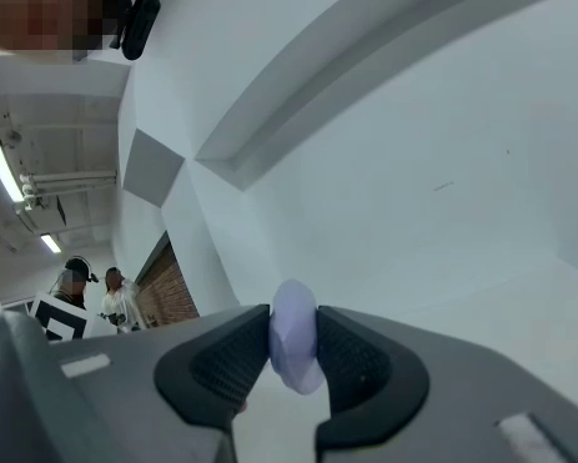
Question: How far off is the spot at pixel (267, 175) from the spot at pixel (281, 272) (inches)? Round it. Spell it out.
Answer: fourteen inches

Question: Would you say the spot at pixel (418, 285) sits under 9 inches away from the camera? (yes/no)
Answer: no

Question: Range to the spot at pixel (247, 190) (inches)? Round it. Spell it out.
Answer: twenty-eight inches

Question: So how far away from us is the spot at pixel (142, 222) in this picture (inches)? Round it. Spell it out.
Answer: fifty-two inches

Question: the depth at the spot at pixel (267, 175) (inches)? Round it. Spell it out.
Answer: twenty-five inches

